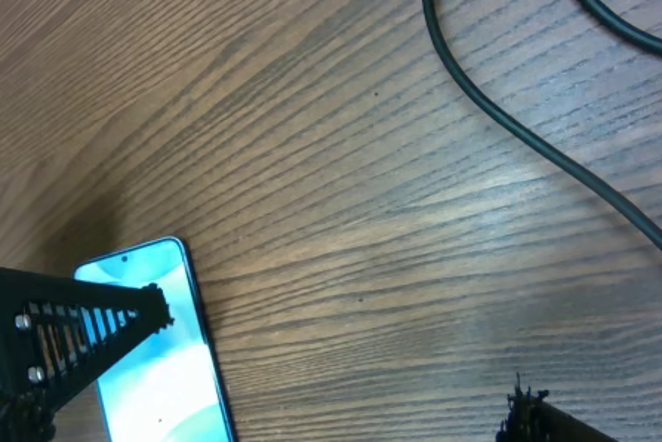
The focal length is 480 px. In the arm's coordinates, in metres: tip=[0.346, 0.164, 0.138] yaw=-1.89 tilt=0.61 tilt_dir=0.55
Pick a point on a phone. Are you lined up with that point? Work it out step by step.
Phone: pixel (171, 435)
Going straight down, the gripper lands at: (422, 303)
Gap right in the image ≈ -0.148 m
Gap up in the image ≈ -0.095 m
Image right, in the arm's axes = (cos(yaw), sin(yaw)) = (cos(-1.89), sin(-1.89)) = (-0.314, -0.949)
Image up, in the arm's axes = (-sin(yaw), cos(yaw)) = (0.949, -0.314)
Move = gap right * image right + gap up * image up = -0.148 * (-0.314, -0.949) + (-0.095) * (0.949, -0.314) = (-0.044, 0.170) m
Target = tip + move = (0.346, 0.164) + (-0.044, 0.170) = (0.302, 0.334) m
Distance to move = sqrt((-0.044)^2 + 0.170^2) = 0.176 m
Lined up (within 0.02 m)? 0.176 >= 0.02, so no
